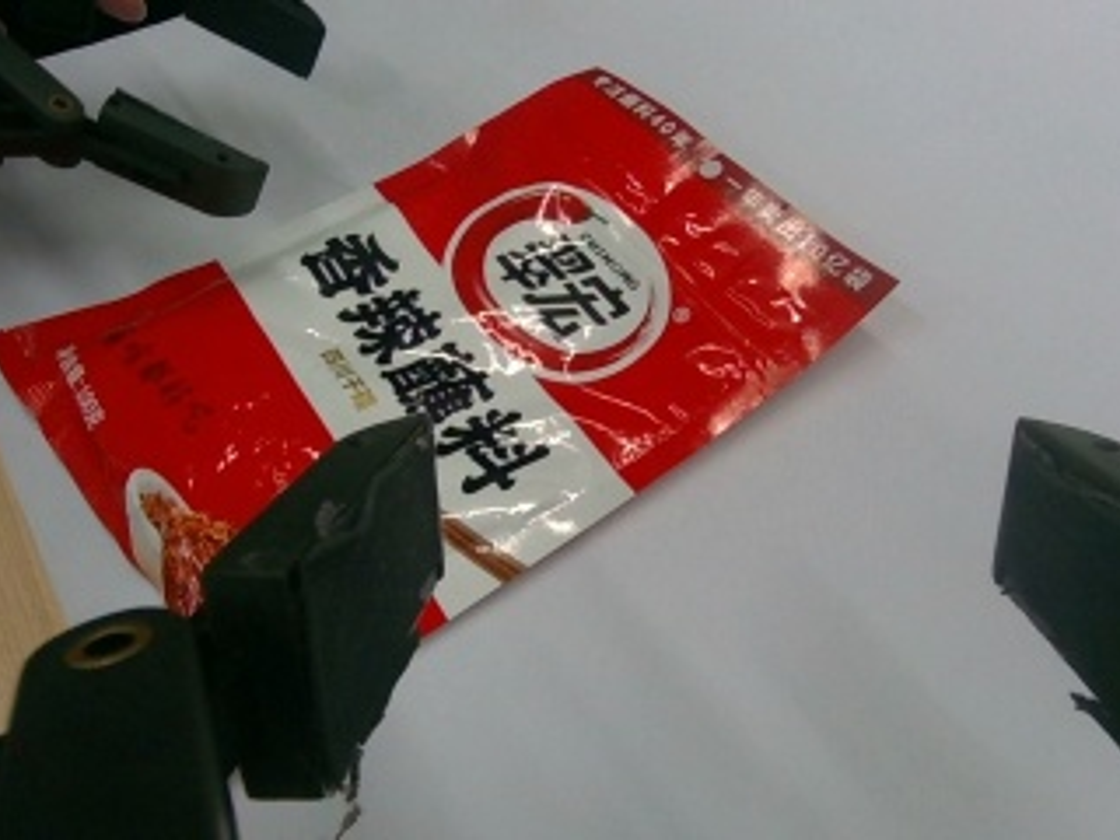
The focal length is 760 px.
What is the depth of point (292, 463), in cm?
20.0
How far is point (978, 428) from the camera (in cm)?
22.6
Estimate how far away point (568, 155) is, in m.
0.271
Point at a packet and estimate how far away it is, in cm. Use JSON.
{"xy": [568, 292], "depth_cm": 24.3}
